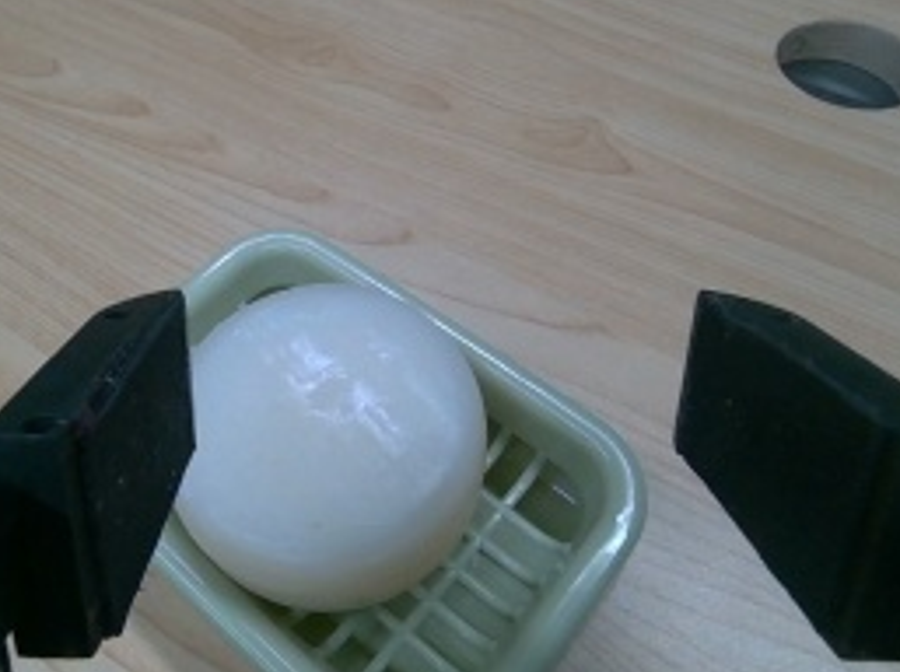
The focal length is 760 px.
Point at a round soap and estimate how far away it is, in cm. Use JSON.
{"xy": [334, 467], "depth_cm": 14.0}
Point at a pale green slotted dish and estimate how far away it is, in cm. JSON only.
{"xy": [428, 663], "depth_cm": 15.5}
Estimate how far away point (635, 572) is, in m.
0.18
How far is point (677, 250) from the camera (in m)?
0.23
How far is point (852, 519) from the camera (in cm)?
7.3
